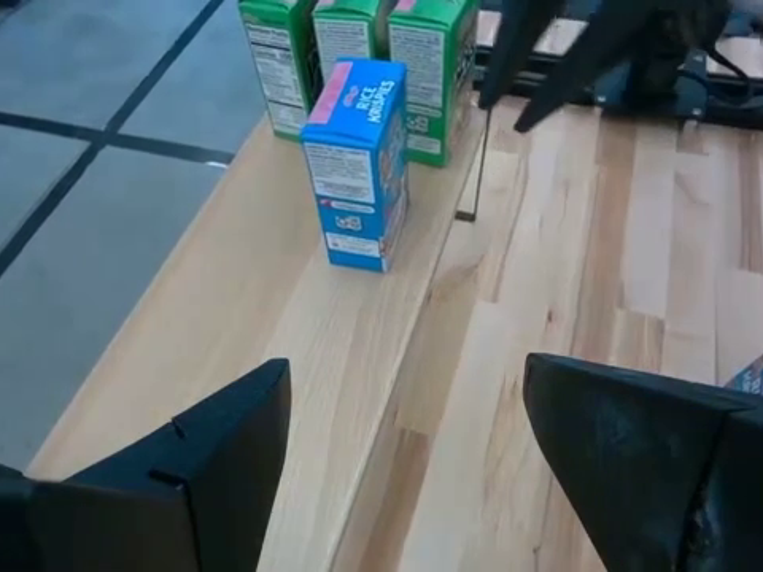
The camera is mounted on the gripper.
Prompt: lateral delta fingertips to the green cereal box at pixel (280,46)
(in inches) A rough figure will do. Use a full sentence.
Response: The left-right offset of the green cereal box at pixel (280,46) with respect to the end effector is 3 in to the left.

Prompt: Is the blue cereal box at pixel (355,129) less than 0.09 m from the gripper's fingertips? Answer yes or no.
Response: No.

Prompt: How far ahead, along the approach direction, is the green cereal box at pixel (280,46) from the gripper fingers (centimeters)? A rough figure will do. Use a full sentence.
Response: Along the tool axis, the green cereal box at pixel (280,46) sits beyond the tool tip by 31 cm.

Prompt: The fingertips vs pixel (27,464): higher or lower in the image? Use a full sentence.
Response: The fingertips are higher in the image.

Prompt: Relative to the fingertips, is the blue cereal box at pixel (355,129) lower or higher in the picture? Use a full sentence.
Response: In the picture, the blue cereal box at pixel (355,129) appears higher than the fingertips.

